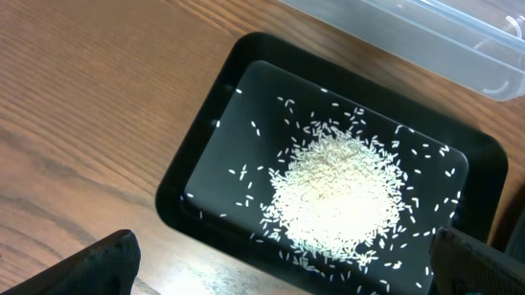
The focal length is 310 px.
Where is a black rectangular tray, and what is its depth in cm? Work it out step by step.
Position in the image: (271, 70)
Opposite edges: (195, 120), (430, 227)
Span in pixels = sqrt((430 - 195)^2 + (227 - 120)^2) = 258 px
Physical span: about 24.5 cm
Distance from the camera = focal length * physical span / span in pixels = 310 * 24.5 / 258 = 29.4 cm
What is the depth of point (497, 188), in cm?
27.9
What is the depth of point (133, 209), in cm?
28.5
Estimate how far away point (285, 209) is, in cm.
29.2
